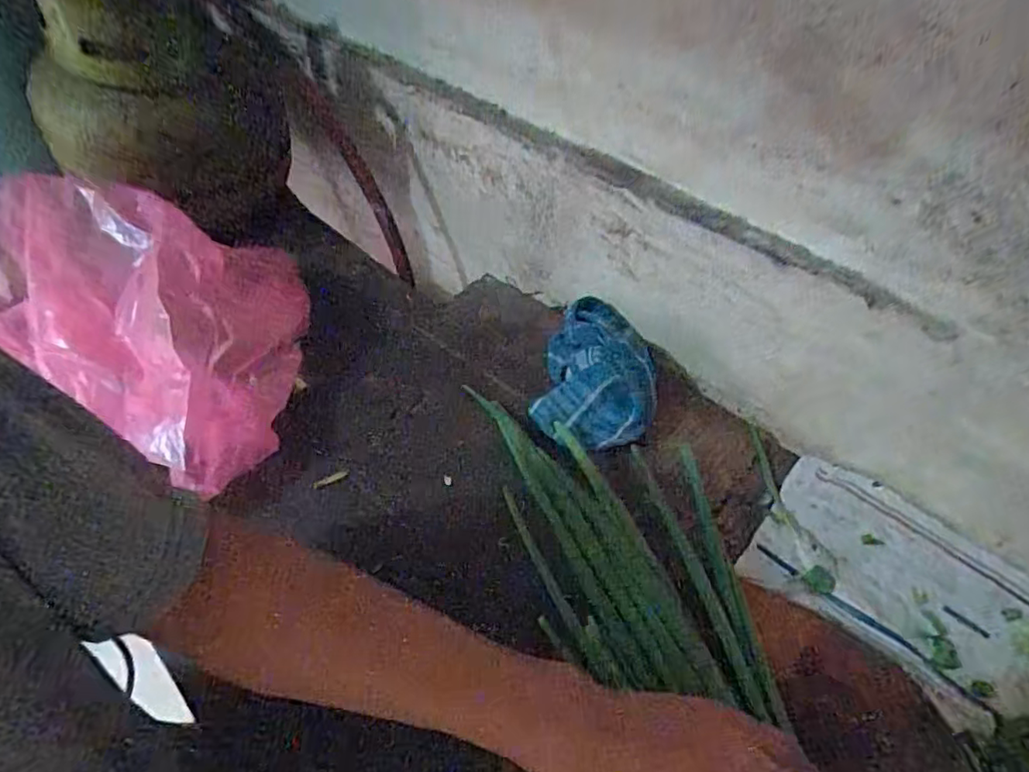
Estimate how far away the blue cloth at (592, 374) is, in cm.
54.8
